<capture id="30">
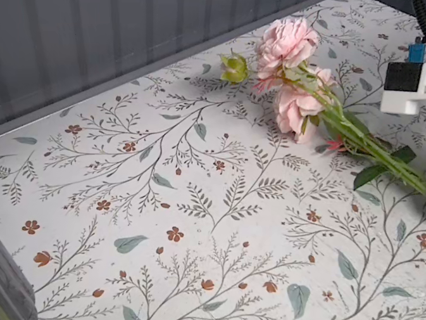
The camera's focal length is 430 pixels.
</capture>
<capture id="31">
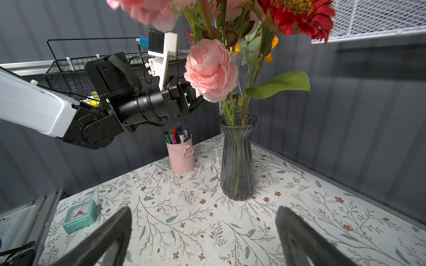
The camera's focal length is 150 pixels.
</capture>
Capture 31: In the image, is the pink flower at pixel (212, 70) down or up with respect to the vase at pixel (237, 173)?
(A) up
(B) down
A
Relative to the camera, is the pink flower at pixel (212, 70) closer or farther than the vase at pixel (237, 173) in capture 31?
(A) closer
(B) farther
A
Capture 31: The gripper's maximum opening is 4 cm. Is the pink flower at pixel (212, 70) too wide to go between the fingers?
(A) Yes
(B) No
A
